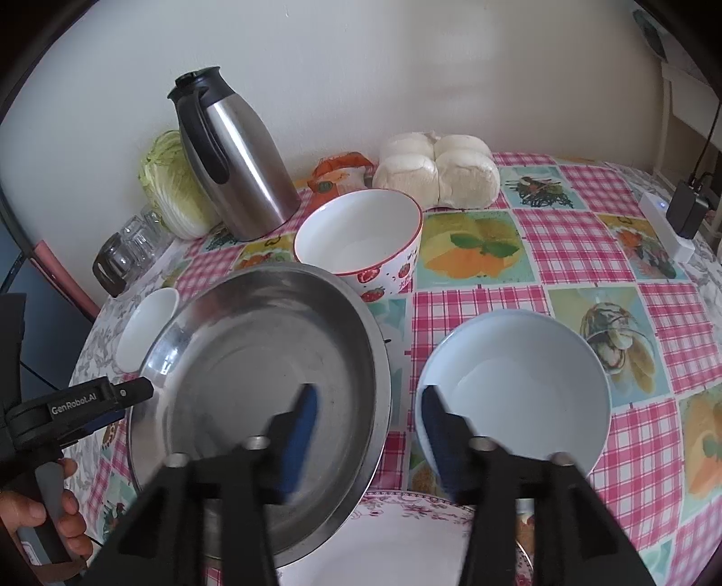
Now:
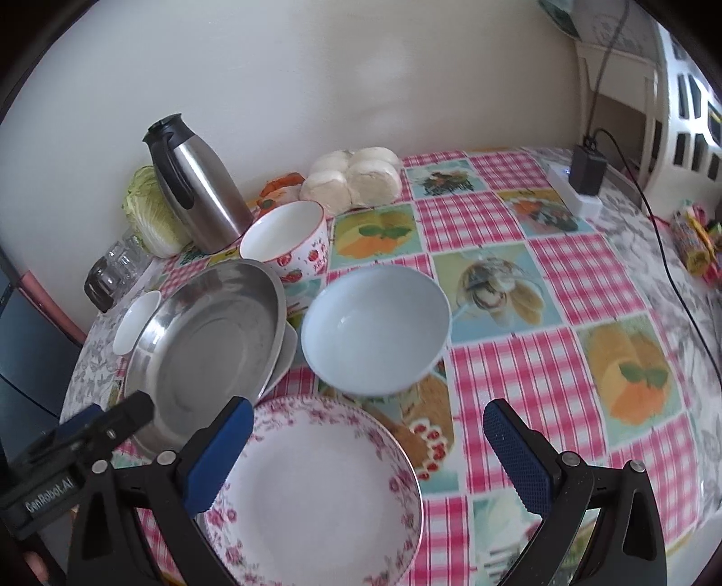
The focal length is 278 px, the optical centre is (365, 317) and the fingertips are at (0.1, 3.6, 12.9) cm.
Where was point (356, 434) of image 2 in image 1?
[466, 534]
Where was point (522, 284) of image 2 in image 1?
[638, 340]
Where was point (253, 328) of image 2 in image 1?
[316, 369]
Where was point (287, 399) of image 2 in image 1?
[376, 491]
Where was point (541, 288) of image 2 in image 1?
[653, 347]
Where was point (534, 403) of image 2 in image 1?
[639, 484]
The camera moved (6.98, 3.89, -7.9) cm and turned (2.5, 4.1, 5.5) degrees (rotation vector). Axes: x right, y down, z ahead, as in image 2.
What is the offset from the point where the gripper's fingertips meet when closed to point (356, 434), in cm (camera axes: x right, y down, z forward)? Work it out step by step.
Match in image 1: (466, 534)
Lens distortion: too large to triangulate
Depth ~ 19.7 cm
Right of the camera ~ -0.7 cm
Down from the camera ~ 8.8 cm
Offset = (right, down, depth) - fingertips = (-0.7, 8.8, 19.7) - (0.1, 3.6, 12.9) = (-0.8, 5.2, 6.8) cm
Would the fingertips close on that exact spot? no
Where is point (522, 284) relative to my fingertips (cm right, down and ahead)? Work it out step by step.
Match in image 1: (638, 340)
Lens distortion: too large to triangulate
Depth ~ 24.8 cm
Right of the camera ~ 15.8 cm
Down from the camera ~ -3.4 cm
Offset = (right, down, depth) - fingertips = (15.8, -3.4, 24.8) - (0.1, 3.6, 12.9) = (15.7, -7.0, 11.9) cm
Would the fingertips close on that exact spot? no
